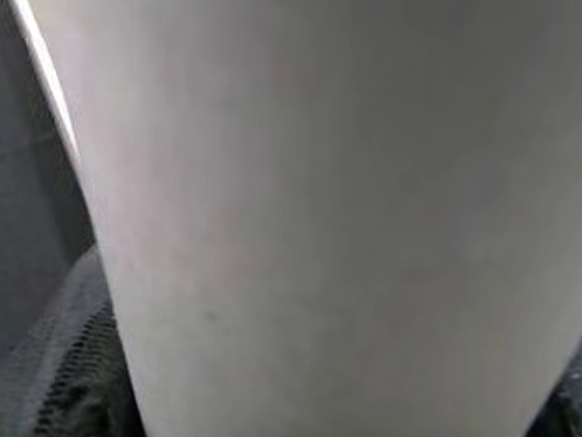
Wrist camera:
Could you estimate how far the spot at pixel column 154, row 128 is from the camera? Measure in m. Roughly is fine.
about 0.04 metres
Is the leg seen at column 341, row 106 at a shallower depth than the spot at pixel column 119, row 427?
yes
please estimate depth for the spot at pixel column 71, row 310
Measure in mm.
about 68 millimetres
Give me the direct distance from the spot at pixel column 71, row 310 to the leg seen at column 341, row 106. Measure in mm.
about 41 millimetres
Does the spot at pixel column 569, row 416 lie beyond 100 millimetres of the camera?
no
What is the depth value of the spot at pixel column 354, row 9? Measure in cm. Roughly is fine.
about 4 centimetres
